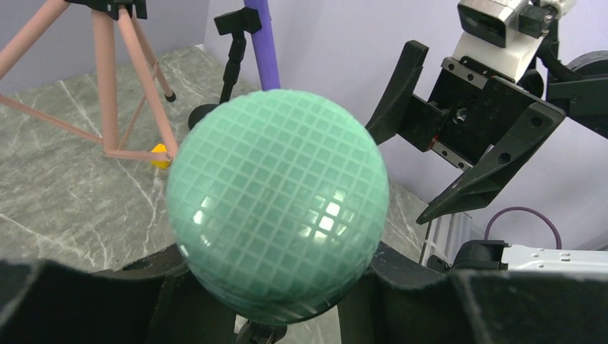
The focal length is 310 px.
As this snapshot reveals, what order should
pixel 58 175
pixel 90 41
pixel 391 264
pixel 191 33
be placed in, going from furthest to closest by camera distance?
1. pixel 191 33
2. pixel 90 41
3. pixel 58 175
4. pixel 391 264

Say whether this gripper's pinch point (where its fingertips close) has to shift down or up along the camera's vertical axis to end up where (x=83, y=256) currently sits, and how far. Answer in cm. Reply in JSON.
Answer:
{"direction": "down", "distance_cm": 8.2}

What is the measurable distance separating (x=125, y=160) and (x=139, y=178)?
0.128 feet

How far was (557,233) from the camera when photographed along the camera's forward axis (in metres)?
0.640

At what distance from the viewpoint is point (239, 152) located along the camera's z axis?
0.069 metres

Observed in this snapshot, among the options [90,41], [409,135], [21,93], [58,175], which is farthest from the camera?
[90,41]

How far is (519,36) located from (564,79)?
90 millimetres

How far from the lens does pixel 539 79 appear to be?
309mm

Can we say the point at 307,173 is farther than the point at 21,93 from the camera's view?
No

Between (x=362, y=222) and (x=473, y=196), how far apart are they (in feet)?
0.802

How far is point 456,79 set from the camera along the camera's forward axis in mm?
279

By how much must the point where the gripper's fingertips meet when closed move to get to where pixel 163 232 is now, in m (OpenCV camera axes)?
(-0.187, 0.064, 0.276)

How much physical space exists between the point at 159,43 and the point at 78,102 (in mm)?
249

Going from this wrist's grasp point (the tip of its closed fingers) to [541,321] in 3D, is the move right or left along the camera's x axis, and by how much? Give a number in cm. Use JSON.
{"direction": "right", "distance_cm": 3.1}

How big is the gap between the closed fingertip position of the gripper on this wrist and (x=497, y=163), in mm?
184

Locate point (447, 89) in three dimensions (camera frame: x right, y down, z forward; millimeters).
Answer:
(136, -80, 289)

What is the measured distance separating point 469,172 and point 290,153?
8.93 inches

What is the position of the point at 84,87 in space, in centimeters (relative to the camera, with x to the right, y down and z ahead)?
(-39.1, -15.4, 54.6)

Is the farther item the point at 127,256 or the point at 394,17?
the point at 394,17

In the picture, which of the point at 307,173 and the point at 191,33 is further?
the point at 191,33

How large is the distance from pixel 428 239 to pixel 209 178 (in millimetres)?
625

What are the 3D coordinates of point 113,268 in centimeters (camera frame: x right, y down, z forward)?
(-23.0, 11.5, 37.3)

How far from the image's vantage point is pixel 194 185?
67 millimetres

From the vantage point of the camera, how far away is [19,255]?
0.345 m

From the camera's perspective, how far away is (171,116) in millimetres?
580

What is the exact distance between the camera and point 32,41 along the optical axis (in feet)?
0.977

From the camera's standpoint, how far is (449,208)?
0.265m
